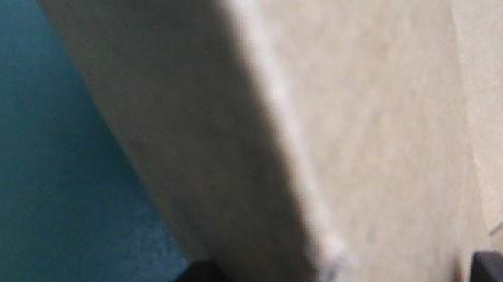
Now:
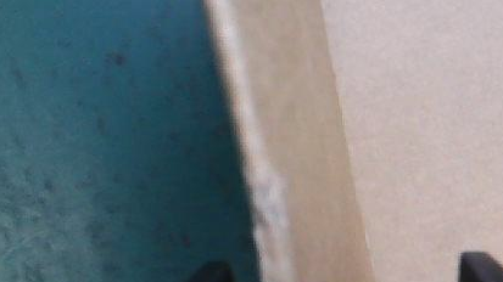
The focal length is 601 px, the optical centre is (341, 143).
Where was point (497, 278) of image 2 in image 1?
on the gripper
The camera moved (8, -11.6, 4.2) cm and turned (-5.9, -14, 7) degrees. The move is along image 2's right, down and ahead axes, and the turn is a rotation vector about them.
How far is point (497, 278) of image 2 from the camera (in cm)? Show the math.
Same point in image 1: it moves with the camera, so can't triangulate
Estimated depth ~ 10.3 cm
